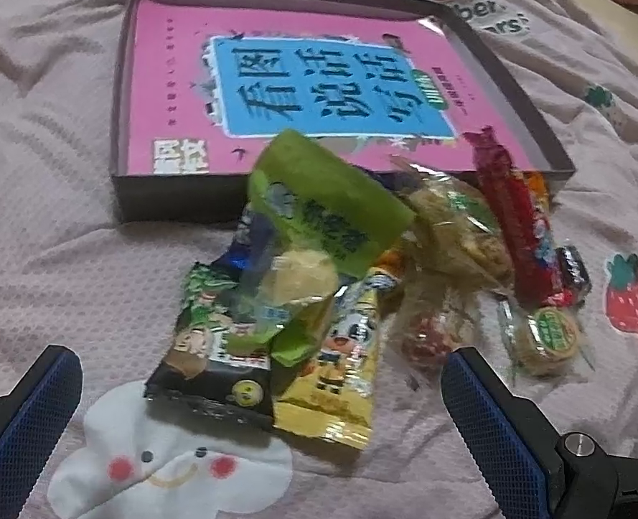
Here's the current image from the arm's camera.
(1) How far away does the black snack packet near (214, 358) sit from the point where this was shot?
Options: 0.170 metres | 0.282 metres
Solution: 0.170 metres
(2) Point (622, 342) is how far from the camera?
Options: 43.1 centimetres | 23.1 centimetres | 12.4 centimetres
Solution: 23.1 centimetres
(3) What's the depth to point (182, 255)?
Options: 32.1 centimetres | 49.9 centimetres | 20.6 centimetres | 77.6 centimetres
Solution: 20.6 centimetres
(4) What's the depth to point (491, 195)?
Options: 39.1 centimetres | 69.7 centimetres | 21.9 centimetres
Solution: 21.9 centimetres
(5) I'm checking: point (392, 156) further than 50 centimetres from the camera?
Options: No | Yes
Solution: No
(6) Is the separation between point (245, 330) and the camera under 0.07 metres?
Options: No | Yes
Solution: No
